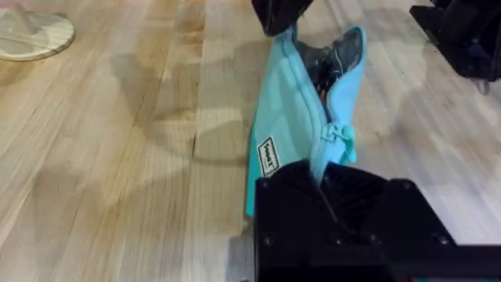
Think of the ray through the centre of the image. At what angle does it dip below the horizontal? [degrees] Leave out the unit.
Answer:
51
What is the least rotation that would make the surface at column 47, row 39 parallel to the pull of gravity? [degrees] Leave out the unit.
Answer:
88
